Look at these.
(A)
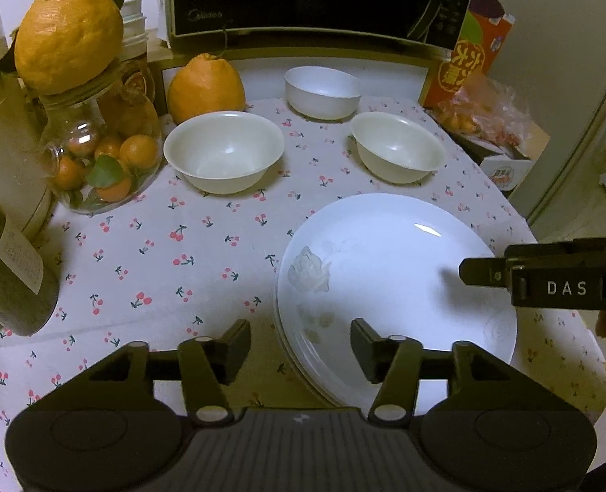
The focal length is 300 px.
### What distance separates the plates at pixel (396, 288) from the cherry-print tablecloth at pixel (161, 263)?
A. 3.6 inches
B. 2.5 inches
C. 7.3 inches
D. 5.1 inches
C

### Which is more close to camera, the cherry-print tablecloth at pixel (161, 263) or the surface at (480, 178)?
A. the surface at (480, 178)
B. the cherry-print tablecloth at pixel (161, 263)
B

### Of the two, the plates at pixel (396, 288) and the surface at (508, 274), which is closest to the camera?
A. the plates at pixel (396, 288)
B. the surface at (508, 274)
B

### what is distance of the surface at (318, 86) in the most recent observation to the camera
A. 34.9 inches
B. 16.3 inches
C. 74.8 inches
B

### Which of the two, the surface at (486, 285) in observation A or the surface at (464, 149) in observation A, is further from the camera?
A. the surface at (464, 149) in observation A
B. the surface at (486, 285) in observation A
A

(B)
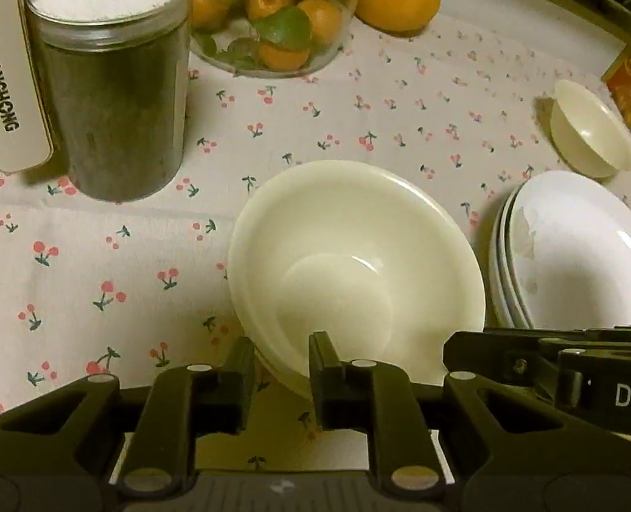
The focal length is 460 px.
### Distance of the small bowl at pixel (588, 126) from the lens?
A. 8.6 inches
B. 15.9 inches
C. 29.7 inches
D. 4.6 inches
B

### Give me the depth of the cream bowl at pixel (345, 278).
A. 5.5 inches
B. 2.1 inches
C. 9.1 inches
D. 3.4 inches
C

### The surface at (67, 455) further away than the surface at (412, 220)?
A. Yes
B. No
B

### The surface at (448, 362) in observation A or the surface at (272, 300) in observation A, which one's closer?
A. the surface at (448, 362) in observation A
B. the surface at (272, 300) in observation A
A

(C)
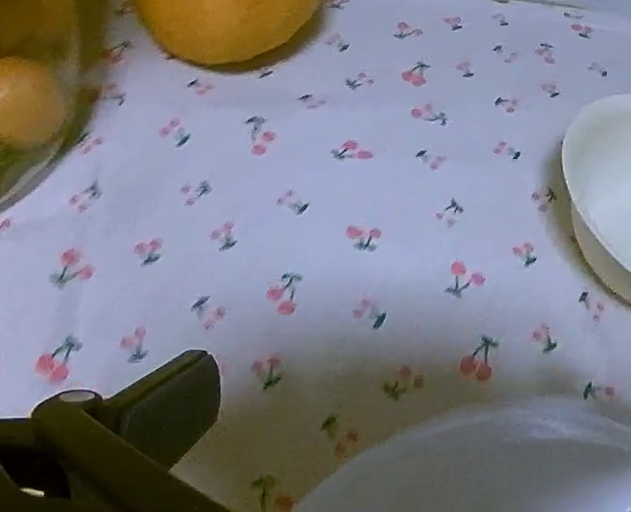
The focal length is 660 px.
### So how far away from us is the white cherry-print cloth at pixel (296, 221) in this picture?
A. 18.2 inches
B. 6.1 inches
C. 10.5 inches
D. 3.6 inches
C

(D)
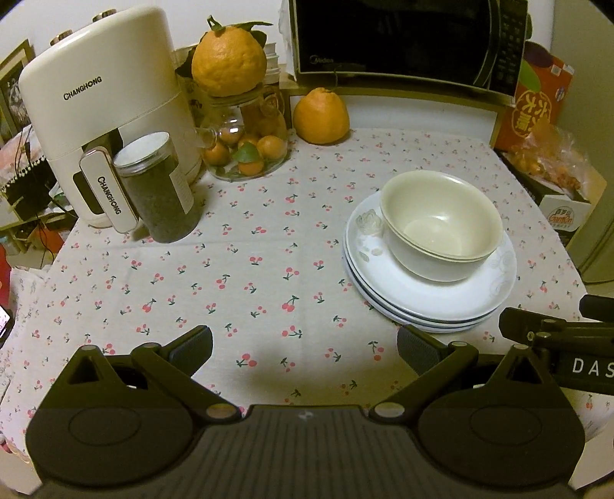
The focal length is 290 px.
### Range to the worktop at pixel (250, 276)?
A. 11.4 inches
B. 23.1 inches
A

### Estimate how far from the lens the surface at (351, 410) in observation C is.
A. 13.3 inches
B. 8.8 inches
B

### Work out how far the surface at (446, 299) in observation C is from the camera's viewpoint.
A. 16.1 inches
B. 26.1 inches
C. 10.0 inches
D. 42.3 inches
C

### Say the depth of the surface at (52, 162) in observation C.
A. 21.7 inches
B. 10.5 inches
B

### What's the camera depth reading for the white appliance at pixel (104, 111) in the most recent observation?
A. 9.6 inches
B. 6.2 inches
A

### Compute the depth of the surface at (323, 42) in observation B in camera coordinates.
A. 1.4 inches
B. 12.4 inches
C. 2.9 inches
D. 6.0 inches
B

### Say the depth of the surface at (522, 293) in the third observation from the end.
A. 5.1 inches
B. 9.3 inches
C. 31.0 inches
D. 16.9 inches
B

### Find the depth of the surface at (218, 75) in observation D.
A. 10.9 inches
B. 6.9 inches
A

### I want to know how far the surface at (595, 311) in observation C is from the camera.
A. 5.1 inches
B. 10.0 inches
B

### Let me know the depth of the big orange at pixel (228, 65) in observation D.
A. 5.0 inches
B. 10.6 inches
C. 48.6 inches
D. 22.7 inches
B

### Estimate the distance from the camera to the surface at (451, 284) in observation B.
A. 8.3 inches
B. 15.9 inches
A

